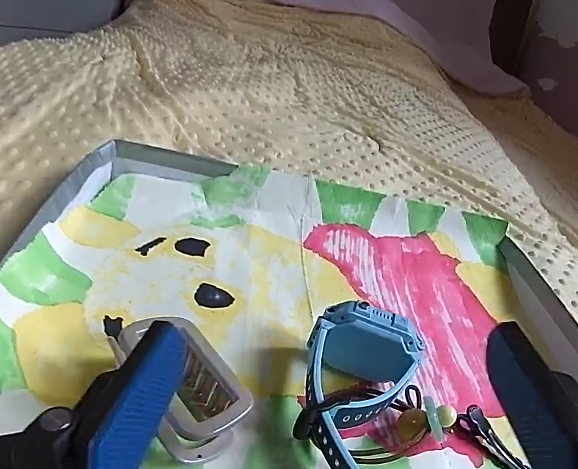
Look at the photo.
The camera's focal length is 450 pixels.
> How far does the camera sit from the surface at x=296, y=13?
44.6 inches.
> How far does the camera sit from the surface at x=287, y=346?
9.5 inches.
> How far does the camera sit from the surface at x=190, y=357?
7.5 inches.
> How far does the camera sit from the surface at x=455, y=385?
9.6 inches.
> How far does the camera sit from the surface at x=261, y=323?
9.9 inches.
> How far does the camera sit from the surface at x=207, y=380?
7.2 inches.
